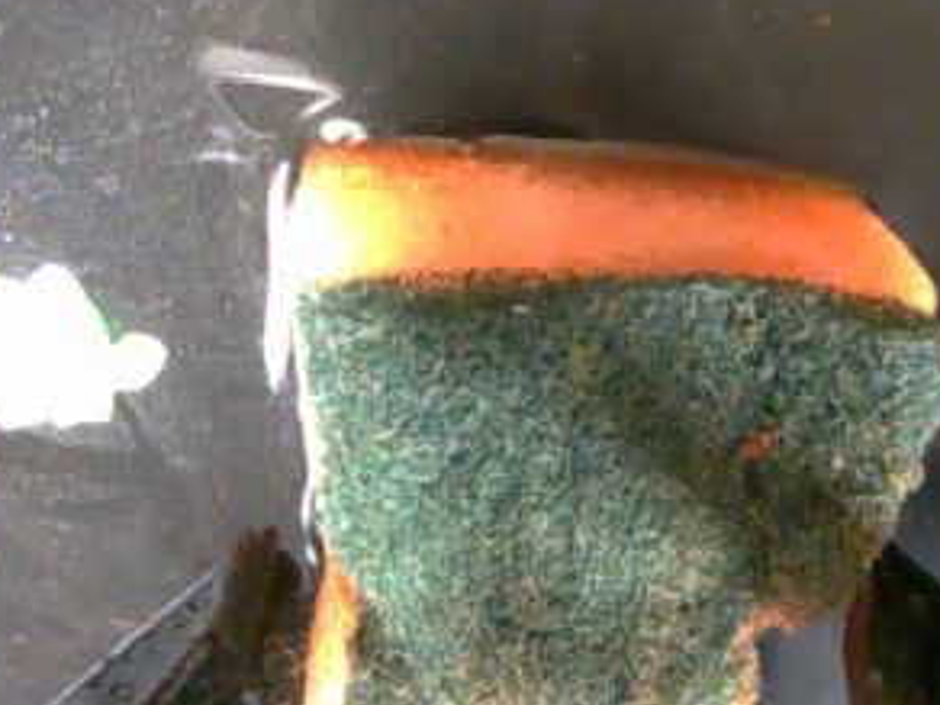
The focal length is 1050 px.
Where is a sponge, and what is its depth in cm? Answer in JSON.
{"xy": [622, 458], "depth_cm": 8.0}
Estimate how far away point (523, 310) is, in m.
0.078
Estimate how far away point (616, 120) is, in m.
0.104
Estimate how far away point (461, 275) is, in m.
0.079
